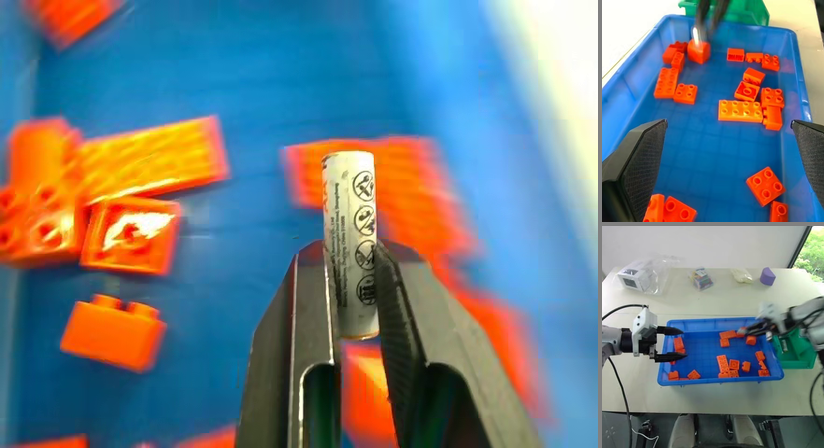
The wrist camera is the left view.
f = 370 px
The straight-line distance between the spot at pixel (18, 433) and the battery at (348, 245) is 131 mm.
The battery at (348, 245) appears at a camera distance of 93 mm.
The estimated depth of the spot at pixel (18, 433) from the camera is 125 mm.
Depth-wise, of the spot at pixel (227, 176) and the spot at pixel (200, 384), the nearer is the spot at pixel (200, 384).
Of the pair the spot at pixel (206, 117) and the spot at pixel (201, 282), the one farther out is the spot at pixel (206, 117).
